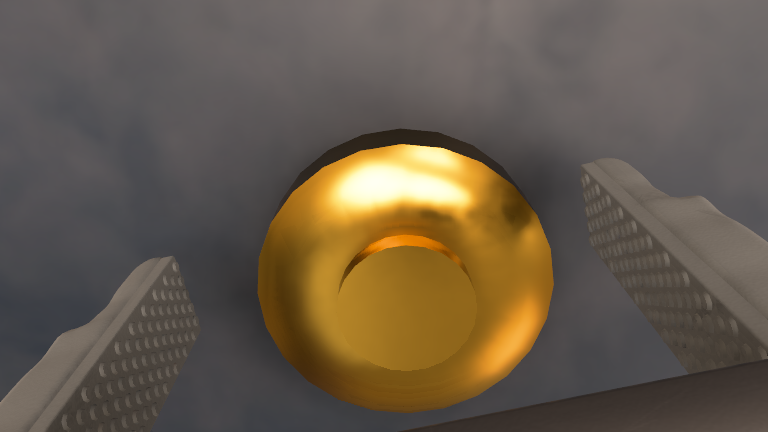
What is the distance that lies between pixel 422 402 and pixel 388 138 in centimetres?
8.4

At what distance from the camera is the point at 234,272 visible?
227 millimetres

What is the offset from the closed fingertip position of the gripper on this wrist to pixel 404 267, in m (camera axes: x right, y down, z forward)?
(0.006, 0.005, 0.004)

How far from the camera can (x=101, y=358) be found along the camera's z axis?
0.450ft

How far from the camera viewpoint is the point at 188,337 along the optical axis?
0.594 feet

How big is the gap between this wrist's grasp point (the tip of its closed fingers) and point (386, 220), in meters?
0.01

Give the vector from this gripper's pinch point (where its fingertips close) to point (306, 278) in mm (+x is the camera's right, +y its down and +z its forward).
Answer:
(-22, 9, 14)

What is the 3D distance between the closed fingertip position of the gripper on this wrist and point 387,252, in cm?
0.3

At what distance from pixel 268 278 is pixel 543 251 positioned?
8.2cm

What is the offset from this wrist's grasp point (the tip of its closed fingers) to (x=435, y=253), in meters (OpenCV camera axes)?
(0.015, 0.001, 0.002)

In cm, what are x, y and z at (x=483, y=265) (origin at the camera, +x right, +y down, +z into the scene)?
(2.9, 1.4, 19.8)

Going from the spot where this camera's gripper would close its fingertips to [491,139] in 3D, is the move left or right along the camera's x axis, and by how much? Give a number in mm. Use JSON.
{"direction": "right", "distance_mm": 34}

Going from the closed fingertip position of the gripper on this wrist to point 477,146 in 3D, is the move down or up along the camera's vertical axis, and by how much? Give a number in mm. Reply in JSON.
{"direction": "up", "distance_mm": 31}

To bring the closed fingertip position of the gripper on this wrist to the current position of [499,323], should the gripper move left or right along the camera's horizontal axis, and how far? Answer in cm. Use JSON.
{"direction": "right", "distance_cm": 3.5}

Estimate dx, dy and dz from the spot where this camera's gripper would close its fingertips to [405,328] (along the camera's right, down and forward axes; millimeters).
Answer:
(7, 23, 10)

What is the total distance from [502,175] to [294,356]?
8.5cm

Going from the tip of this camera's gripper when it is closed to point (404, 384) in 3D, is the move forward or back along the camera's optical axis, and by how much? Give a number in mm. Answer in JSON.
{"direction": "forward", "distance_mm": 26}

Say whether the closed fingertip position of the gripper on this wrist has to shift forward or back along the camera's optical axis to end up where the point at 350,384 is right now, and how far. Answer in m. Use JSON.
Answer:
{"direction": "forward", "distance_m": 0.026}

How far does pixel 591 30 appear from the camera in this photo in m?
0.20

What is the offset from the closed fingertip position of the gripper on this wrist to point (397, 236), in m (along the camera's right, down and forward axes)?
(0.004, -0.004, 0.009)
